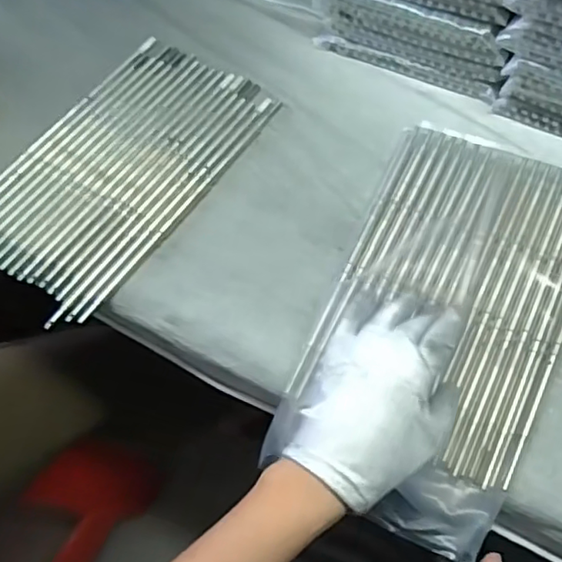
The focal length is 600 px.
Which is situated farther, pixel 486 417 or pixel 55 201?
pixel 55 201

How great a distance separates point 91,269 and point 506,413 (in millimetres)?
338

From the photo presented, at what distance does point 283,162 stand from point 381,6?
0.166m

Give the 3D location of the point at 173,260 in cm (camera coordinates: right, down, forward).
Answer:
(-8.1, -1.5, 48.4)

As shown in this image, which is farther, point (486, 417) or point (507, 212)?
point (507, 212)

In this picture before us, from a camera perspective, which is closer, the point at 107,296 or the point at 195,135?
the point at 107,296

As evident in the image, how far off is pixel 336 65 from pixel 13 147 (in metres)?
0.319

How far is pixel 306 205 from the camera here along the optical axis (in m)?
0.496

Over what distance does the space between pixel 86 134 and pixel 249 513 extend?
377mm

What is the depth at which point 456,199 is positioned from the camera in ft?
1.547

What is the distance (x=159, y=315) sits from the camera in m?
0.467

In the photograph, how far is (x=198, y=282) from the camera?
472 mm

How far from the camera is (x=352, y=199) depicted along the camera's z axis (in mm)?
490

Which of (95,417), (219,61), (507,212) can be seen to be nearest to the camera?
(507,212)

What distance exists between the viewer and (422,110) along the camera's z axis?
0.536 meters

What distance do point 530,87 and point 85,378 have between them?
1.946 ft

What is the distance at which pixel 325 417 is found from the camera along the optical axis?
343 mm

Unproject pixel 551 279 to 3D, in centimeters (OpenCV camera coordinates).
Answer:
(20.3, -0.2, 42.2)

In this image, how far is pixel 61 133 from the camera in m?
0.563

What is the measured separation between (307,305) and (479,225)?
14.8 centimetres

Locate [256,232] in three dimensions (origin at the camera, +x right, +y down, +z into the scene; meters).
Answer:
(-0.017, -0.039, 0.488)

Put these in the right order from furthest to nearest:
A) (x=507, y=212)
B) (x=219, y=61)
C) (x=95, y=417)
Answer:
1. (x=95, y=417)
2. (x=219, y=61)
3. (x=507, y=212)

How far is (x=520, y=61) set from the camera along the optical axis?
47.4cm
